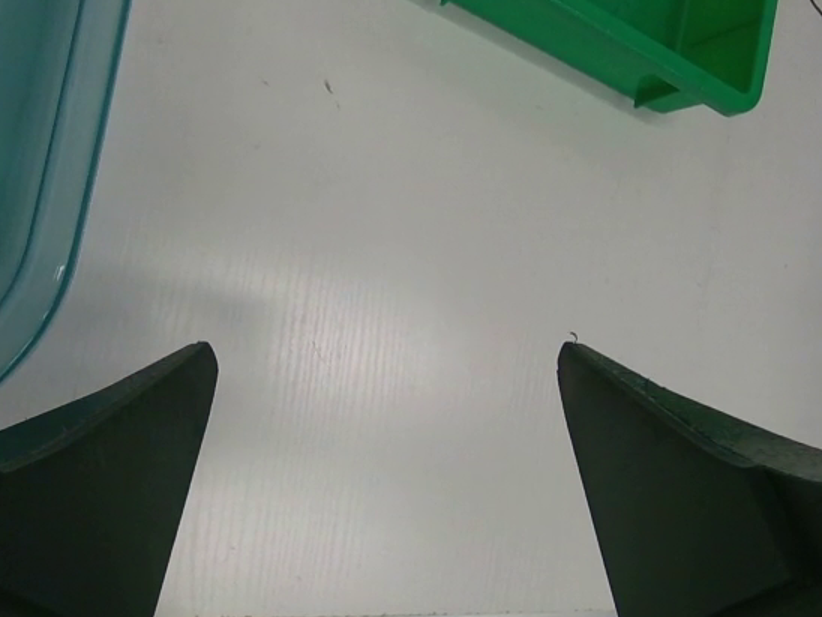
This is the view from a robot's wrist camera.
> left or right: which way does the green plastic tray @ (659,8) go to reach the blue tray @ (18,2)?
left
> Would the fingertips undershoot the level of the blue tray @ (18,2) were the gripper moved 34 centimetres forward along its axis?
no
